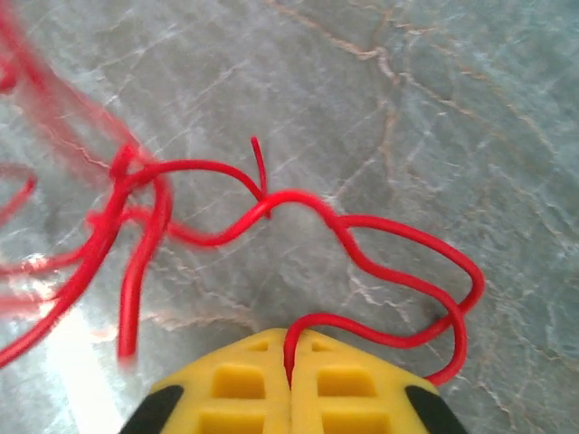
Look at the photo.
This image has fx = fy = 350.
The segment joining the surface at [177, 374] and the surface at [332, 221] has a length of 6 cm.
In this photo, of the surface at [177, 374] and the surface at [258, 89], the more distant one is the surface at [258, 89].
Measured from the camera, the surface at [332, 221] is 10 cm away.
